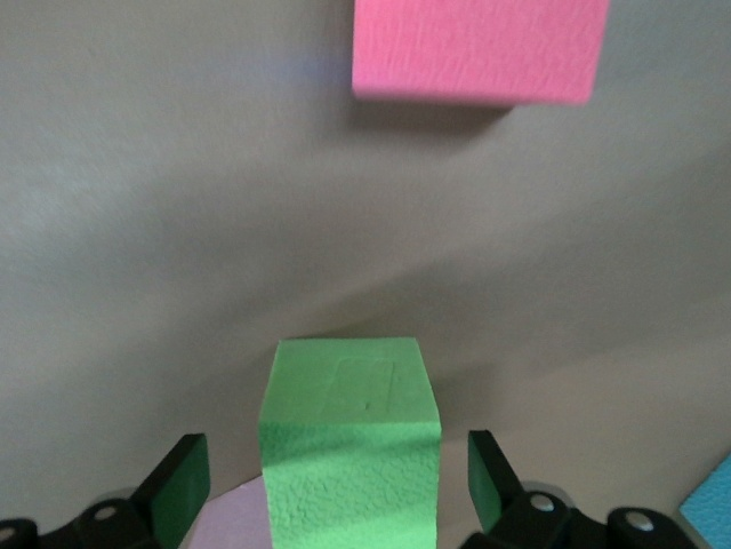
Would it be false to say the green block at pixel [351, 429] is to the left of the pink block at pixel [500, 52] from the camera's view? No
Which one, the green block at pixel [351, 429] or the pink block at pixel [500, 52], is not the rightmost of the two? The green block
